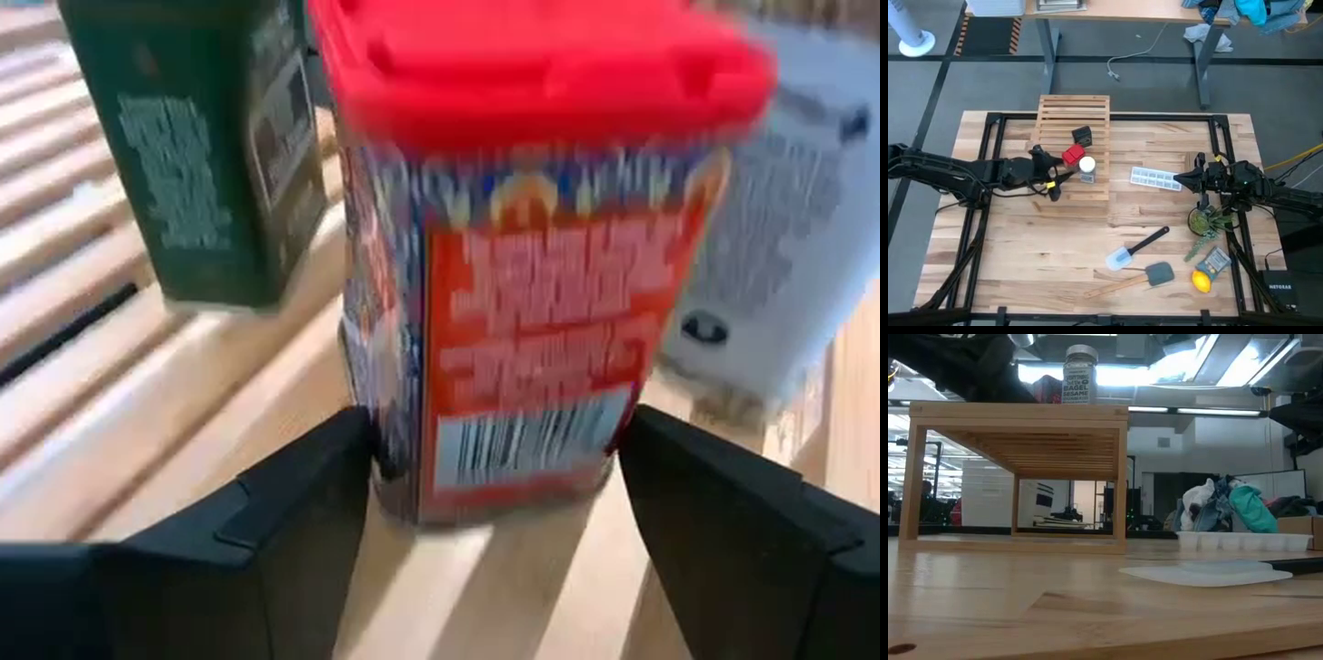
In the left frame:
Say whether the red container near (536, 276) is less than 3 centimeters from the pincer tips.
no
